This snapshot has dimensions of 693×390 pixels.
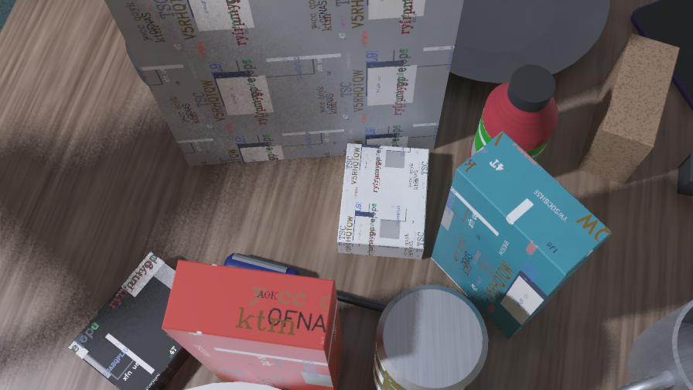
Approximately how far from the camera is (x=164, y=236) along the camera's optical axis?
578 mm

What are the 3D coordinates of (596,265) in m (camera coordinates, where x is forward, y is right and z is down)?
(0.561, 0.196, 0.055)

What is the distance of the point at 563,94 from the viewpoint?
62.2cm

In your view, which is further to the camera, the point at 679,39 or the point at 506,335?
the point at 679,39

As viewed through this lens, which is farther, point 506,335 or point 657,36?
point 657,36

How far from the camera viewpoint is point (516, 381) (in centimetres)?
52.8

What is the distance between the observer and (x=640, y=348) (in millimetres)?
511

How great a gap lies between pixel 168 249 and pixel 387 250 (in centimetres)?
17.5

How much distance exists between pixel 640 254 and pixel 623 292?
0.036 m

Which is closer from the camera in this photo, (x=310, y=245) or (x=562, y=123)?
(x=310, y=245)

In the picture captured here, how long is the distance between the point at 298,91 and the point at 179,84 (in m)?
0.082

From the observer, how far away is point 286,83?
1.622 ft

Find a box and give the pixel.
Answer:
[134, 332]

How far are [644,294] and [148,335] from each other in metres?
0.374

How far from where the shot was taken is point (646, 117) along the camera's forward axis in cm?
53.4

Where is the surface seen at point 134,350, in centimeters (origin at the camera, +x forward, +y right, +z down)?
(51.5, -15.2, 11.2)

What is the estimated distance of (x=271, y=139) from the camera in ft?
1.865

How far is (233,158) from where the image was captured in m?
0.594
